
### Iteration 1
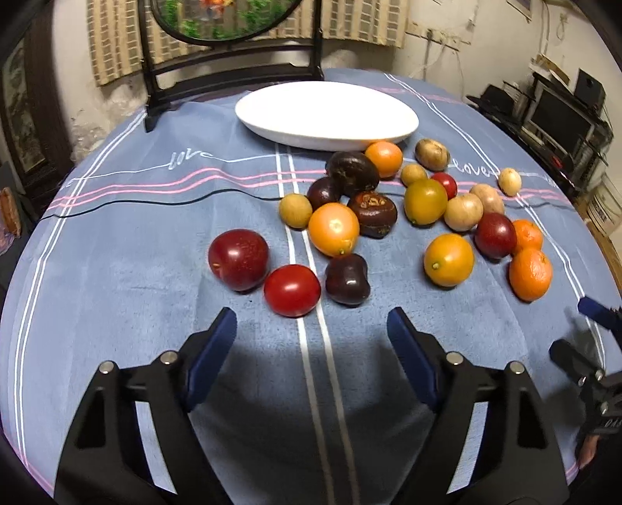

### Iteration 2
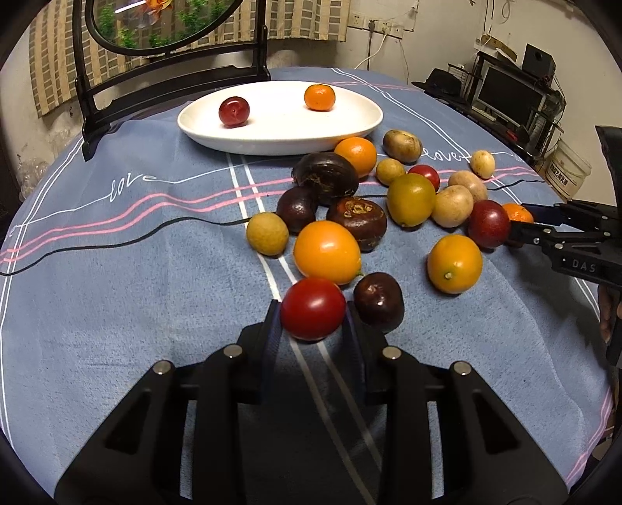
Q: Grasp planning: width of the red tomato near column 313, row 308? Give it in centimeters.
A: It measures about 3.0 centimetres.

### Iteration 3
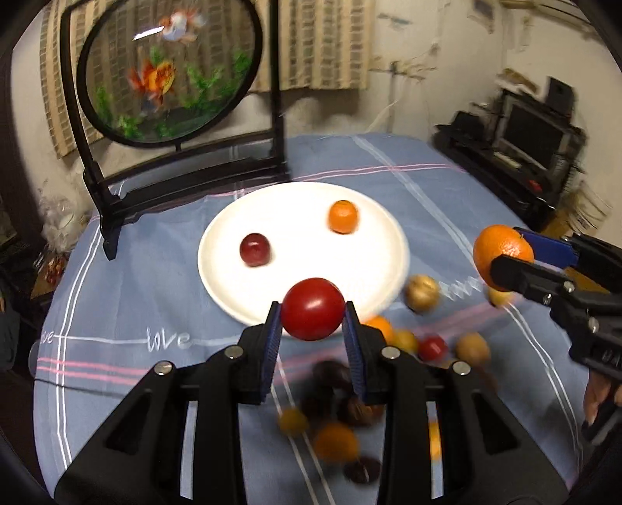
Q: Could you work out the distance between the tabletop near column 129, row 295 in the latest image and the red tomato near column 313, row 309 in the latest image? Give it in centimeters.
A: 29.1 centimetres
